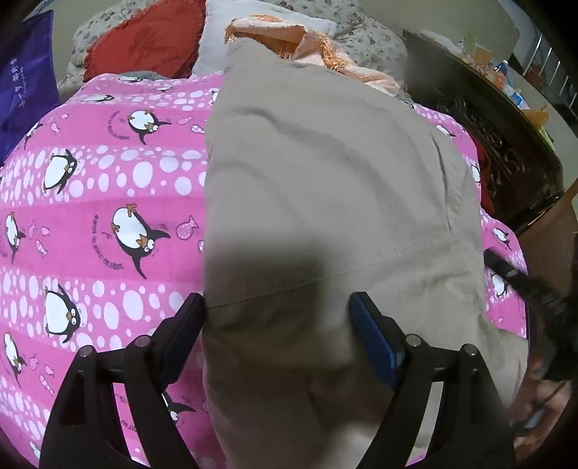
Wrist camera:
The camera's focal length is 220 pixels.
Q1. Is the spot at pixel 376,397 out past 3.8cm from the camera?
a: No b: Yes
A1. b

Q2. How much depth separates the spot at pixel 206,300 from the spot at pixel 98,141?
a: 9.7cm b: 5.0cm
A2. b

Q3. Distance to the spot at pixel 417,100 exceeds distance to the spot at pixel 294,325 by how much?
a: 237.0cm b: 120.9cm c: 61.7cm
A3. c

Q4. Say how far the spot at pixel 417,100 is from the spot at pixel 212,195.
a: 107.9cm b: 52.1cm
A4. a

